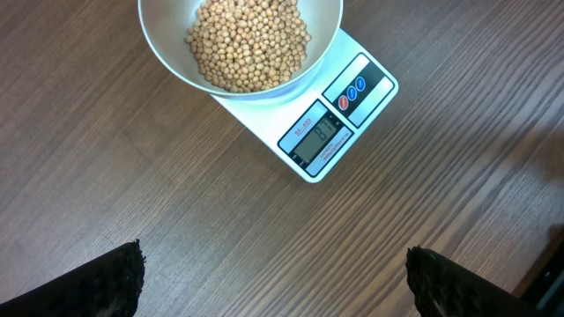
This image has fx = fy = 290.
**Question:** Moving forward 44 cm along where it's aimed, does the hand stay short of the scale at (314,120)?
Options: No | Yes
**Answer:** No

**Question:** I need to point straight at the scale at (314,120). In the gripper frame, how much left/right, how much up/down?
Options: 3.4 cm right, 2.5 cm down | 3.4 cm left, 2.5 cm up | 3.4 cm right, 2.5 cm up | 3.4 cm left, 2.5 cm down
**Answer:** 3.4 cm right, 2.5 cm down

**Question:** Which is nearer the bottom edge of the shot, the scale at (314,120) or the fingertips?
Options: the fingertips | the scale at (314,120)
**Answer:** the fingertips

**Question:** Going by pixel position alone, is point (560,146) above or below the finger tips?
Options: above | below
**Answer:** above

